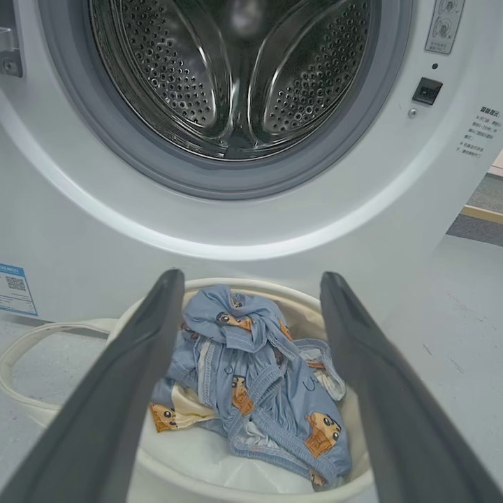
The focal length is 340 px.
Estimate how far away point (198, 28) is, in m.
0.61
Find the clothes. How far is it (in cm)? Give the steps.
Pixel: (251, 371)
Edges: (242, 455), (288, 332)
Span in pixels = √((288 − 242)² + (455 − 332)²) = 131 px
Real span ≈ 13.8 cm
Depth = focal length × real span / span in pixels = 340 × 13.8 / 131 = 35.8 cm
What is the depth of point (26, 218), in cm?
42.0
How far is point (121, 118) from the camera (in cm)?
37.5
